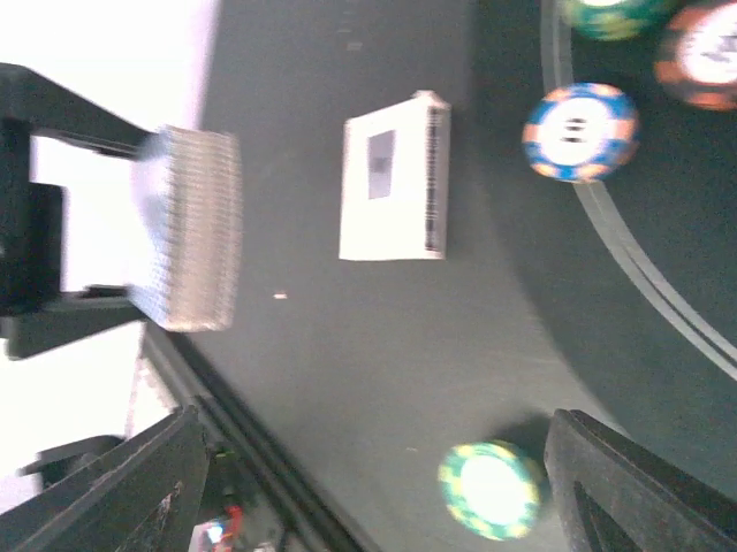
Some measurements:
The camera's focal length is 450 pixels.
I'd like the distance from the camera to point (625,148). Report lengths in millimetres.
179 millimetres.
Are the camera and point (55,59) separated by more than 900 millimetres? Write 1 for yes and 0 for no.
0
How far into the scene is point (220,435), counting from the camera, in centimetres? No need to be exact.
43 centimetres.
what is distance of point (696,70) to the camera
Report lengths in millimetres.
155 millimetres.
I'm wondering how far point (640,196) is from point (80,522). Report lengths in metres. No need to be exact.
0.20 metres.
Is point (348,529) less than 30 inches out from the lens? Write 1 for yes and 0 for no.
1
